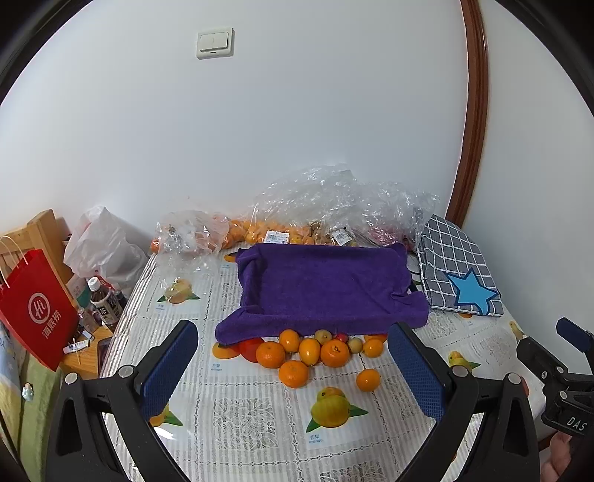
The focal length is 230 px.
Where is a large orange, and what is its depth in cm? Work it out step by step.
Location: (271, 352)
Opposite edges: (255, 354), (285, 354)
Size in pixels = 285 - 255 = 30 px
Real size: about 4.1 cm
Depth = focal length * real size / size in pixels = 230 * 4.1 / 30 = 31.4 cm
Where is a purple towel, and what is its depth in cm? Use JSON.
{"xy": [306, 290], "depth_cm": 44.0}
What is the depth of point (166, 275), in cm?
39.2
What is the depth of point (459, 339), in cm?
33.8
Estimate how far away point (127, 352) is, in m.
0.282
